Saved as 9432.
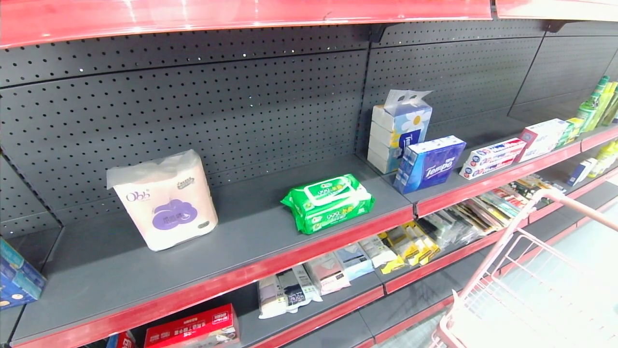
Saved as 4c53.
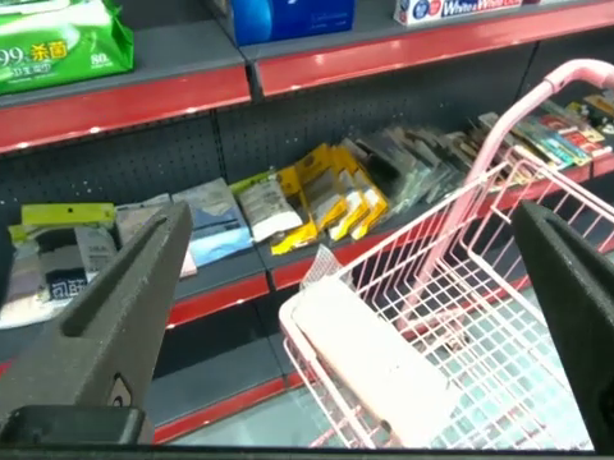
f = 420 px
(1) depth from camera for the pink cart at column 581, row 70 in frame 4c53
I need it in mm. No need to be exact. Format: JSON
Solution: {"estimate_mm": 574}
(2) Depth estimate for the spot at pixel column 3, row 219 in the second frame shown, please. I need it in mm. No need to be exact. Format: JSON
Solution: {"estimate_mm": 845}
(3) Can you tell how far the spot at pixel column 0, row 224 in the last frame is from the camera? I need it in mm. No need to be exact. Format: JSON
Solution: {"estimate_mm": 851}
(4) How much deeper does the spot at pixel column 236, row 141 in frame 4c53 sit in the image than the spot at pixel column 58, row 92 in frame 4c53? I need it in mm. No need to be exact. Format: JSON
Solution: {"estimate_mm": 477}
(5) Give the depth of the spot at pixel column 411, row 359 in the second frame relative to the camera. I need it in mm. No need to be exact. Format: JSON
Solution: {"estimate_mm": 421}
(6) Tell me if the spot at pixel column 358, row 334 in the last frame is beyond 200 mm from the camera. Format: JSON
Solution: {"estimate": true}
